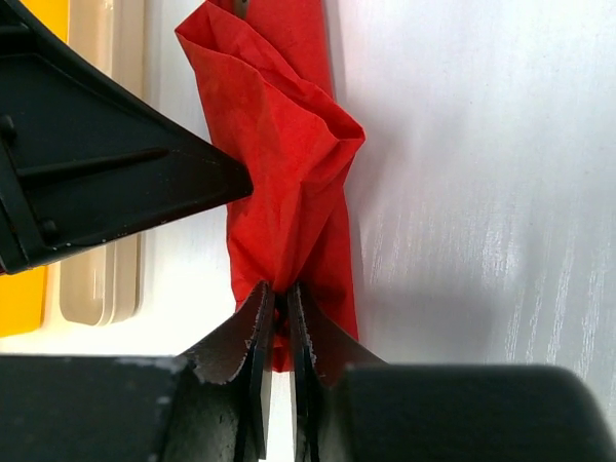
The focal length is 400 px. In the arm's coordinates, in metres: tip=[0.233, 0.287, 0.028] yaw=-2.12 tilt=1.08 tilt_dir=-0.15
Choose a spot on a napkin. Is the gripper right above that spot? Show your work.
Napkin: at (287, 153)
Going straight down, the gripper lands at: (304, 293)
Offset right in the image ≈ 0.017 m (measured in the arm's xy plane; from this camera angle, the point appears left of the landing spot)
Offset up in the image ≈ 0.045 m
Image right, in the arm's axes = (cos(yaw), sin(yaw)) = (cos(-2.12), sin(-2.12)) = (-0.522, -0.853)
Image up, in the arm's axes = (-sin(yaw), cos(yaw)) = (0.853, -0.522)
Move = offset right × image right + offset up × image up = 0.017 × (-0.522, -0.853) + 0.045 × (0.853, -0.522) = (0.030, -0.038) m
Goal = tip + move = (0.233, 0.287) + (0.030, -0.038) = (0.263, 0.249) m
Distance to move = √(0.030² + (-0.038)²) = 0.048 m
Lined up (within 0.02 m)? 0.048 ≥ 0.02, so no
